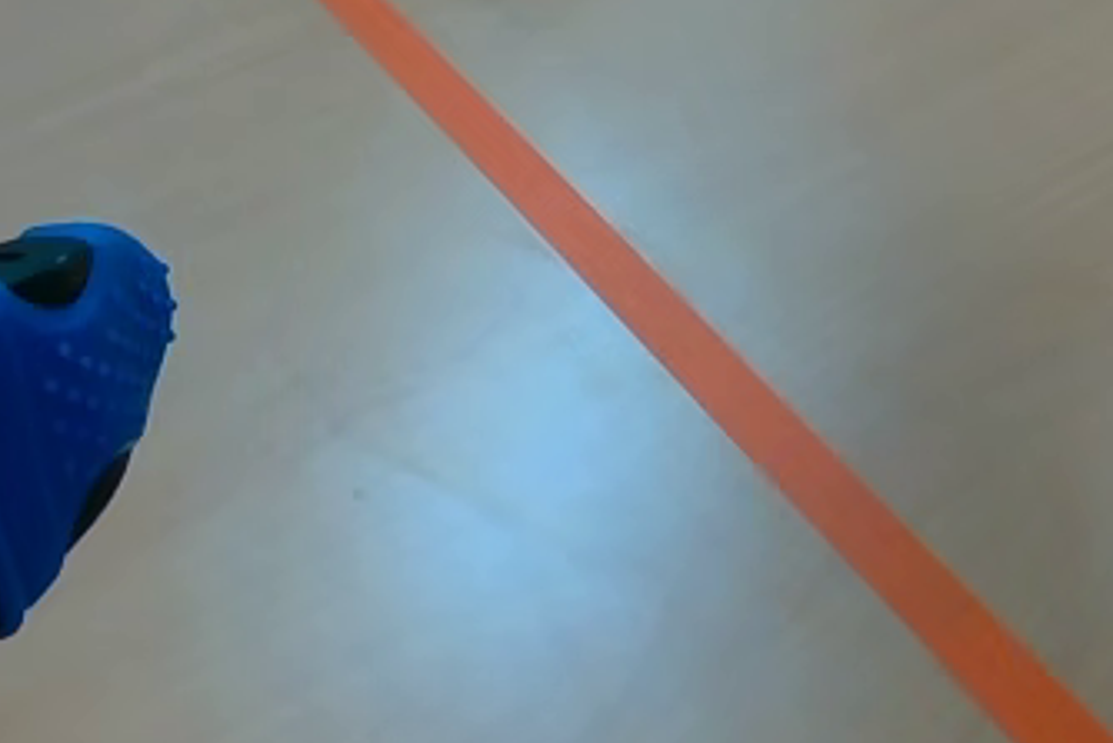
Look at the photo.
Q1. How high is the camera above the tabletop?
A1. 0.310m

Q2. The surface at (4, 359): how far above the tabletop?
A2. 0.234m

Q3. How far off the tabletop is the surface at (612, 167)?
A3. 0.000m

